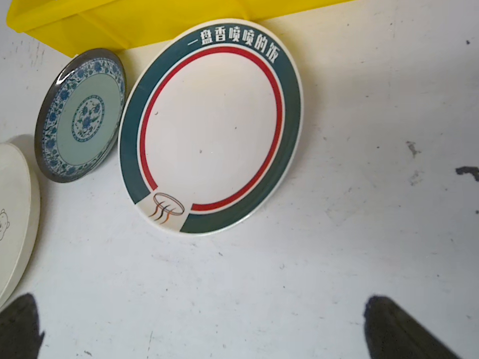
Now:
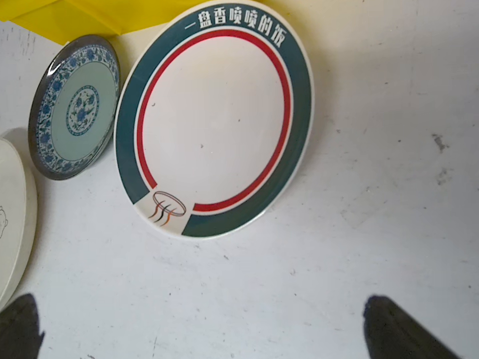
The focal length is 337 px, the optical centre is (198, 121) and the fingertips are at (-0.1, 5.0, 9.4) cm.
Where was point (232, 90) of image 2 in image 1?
[229, 100]
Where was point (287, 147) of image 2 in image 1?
[279, 152]
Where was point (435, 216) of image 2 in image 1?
[408, 213]
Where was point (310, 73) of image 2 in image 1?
[300, 87]
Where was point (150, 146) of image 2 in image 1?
[151, 151]
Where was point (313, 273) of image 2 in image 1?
[300, 266]
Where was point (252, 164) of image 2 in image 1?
[246, 168]
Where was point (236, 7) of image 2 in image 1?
[235, 26]
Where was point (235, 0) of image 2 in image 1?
[234, 20]
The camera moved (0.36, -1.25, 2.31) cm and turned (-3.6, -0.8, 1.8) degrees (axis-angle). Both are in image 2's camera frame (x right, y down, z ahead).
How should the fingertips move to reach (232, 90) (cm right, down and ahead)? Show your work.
In image 1: (229, 100)
Lens distortion: small, but non-square pixels can throw off triangulation
Estimated depth ≈ 26.8 cm
Right of the camera = (x − centre x) × depth ÷ focal length = (232 − 198) × 26.8 ÷ 337 = 2.7 cm
Down from the camera = (y − centre y) × depth ÷ focal length = (90 − 121) × 26.8 ÷ 337 = -2.5 cm
Offset = (right, down, depth) − fingertips = (2.7, -2.5, 26.8) − (-0.1, 5.0, 9.4) = (2.8, -7.5, 17.4) cm
Is that point where the fingertips would close? no
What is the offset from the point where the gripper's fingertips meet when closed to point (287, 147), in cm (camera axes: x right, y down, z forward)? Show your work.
In image 1: (279, 152)
Lens distortion: small
Corrected for the turn = (279, 152) rotated by (3.6, 0.8, -1.8) degrees = (284, 128)
Disparity in y = 128 − 147 = -19 px
Pixels from centre = 128 − 121 = 7 px
Depth = (focal length × move down − pixels from centre × move ahead) ÷ disparity = (337 × (-1.25) − 7 × 2.31) ÷ (-19) = (-421.25 − 16.17) ÷ (-19) = -437.42 ÷ (-19) = 23.0 cm
Right of the camera ≈ 6.1 cm
Down from the camera ≈ 1.6 cm
Offset = (right, down, depth) − fingertips = (6.1, 1.6, 23.0) − (-0.1, 5.0, 9.4) = (6.2, -3.4, 13.6) cm
Is that point where the fingertips would close? no
